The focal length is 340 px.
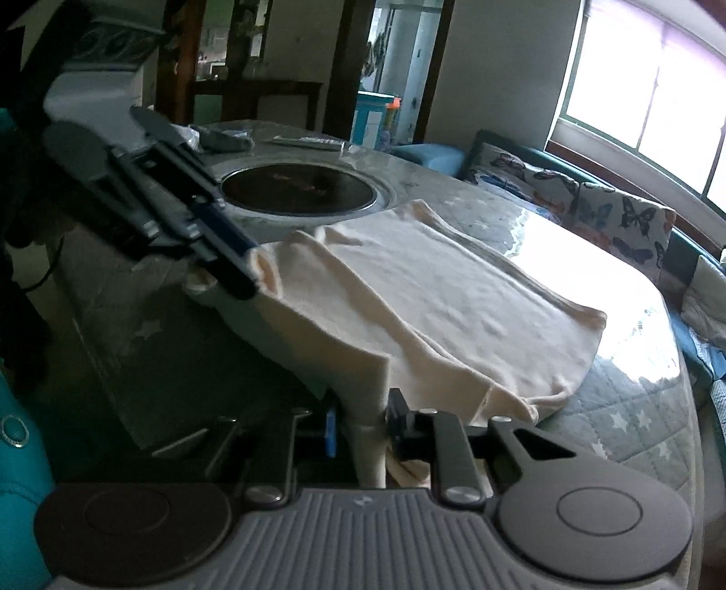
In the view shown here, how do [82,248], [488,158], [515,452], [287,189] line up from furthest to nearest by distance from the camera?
1. [488,158]
2. [287,189]
3. [82,248]
4. [515,452]

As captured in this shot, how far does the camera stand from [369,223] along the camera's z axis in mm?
388

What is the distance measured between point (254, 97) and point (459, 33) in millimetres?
1936

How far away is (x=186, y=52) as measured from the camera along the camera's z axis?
10.023 feet

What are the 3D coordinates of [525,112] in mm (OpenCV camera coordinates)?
(1020, -1288, 1680)

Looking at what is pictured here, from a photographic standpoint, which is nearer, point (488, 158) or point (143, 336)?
point (143, 336)

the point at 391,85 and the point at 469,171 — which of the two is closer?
the point at 469,171

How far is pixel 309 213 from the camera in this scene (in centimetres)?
41.0

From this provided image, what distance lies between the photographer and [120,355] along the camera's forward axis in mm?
194

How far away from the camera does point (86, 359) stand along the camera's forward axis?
0.18 metres

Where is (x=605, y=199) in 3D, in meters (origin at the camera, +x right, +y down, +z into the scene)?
(1.357, -0.651, 1.466)

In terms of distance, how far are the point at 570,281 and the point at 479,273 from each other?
170 millimetres

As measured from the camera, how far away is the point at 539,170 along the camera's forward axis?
163.1cm

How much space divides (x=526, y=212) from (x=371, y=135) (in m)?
3.52

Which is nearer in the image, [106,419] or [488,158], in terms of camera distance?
[106,419]

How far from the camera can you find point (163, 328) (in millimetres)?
222

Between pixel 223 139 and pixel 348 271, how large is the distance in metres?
0.51

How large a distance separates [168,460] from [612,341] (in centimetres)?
41.4

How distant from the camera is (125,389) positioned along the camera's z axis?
0.18 m

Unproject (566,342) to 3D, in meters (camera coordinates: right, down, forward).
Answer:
(0.195, 0.026, 0.284)

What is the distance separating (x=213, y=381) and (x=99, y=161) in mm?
148

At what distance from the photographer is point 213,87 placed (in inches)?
89.57

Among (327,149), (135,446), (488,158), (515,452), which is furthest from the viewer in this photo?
(488,158)
